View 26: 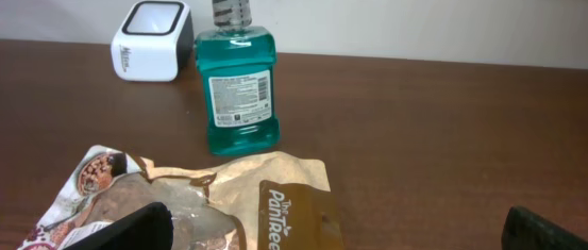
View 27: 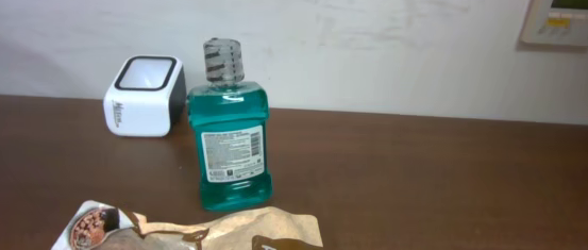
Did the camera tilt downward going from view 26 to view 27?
no
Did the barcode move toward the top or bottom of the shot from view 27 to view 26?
top
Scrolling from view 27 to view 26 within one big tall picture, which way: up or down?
down
